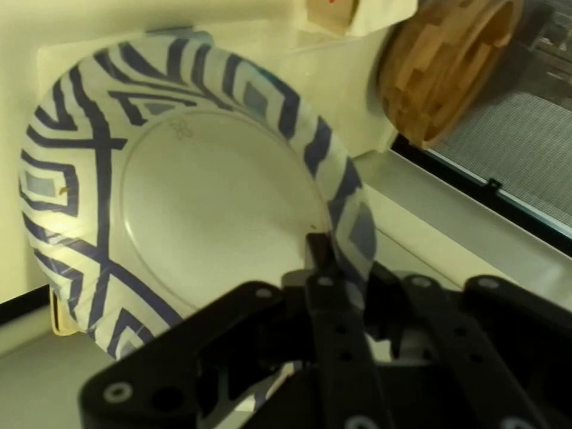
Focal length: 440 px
The z-distance from the camera to the bowl at x=218, y=202 is 19.8cm.
The z-distance from the camera to the spot at pixel x=366, y=341 is 9.5cm.
The z-distance from the camera to the spot at pixel x=335, y=25 is 54.3cm.
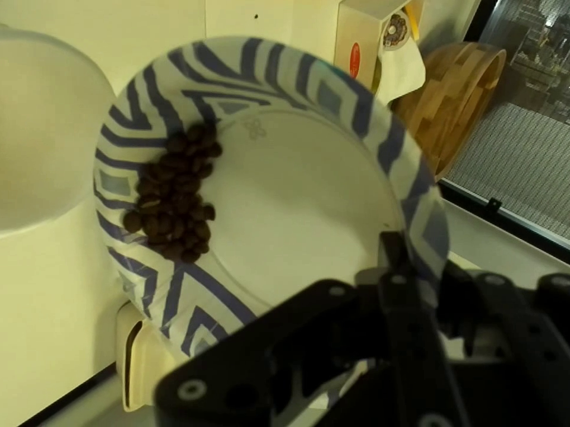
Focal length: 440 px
The z-distance from the camera to the bowl at x=298, y=199 is 18.9cm.
The z-distance from the camera to the spot at pixel x=555, y=333 is 9.0cm.
The z-distance from the camera to the spot at pixel x=433, y=126 is 79.6cm.
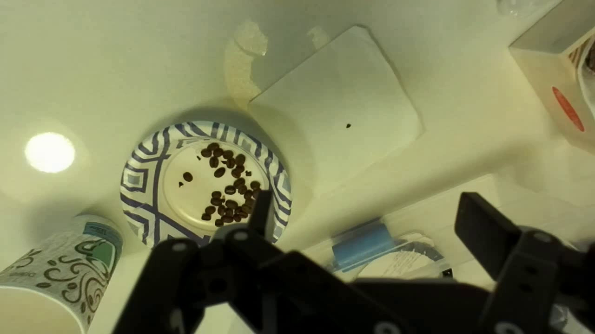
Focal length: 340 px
The z-distance from the camera to the open box at x=542, y=88 is 30.1cm.
The z-distance from the camera to the blue-patterned paper bowl at x=186, y=199 is 34.0cm.
The z-distance from the camera to the spot at pixel x=55, y=202 is 33.4cm.
